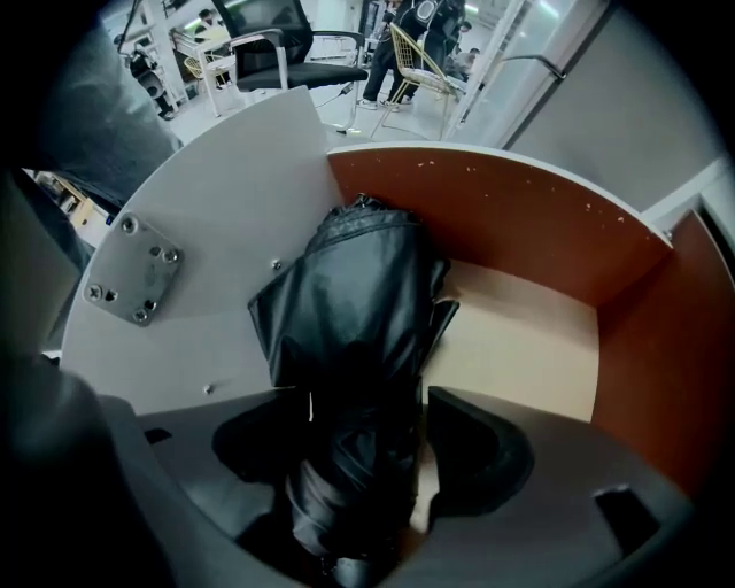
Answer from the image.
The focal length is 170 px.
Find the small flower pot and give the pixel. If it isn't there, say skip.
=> skip
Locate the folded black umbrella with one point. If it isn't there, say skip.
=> (357,311)
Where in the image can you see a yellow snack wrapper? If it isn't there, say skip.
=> skip
